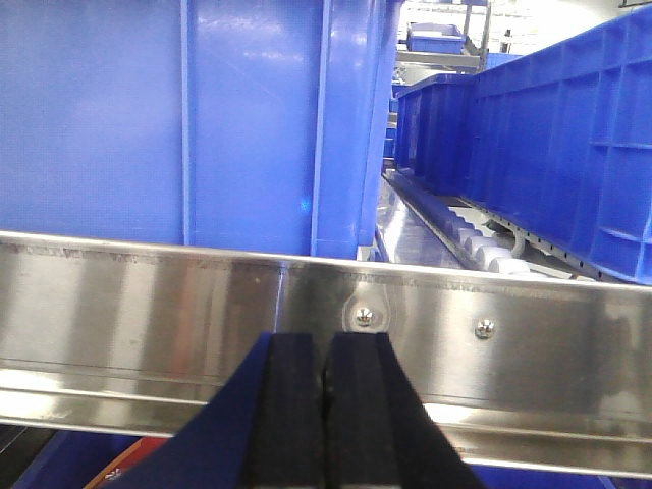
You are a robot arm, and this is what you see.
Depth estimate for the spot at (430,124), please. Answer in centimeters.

About 71.9cm.

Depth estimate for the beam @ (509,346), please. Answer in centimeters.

About 24.3cm.

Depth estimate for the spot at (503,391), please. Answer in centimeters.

About 24.8cm.

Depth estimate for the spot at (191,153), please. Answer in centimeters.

About 25.1cm.

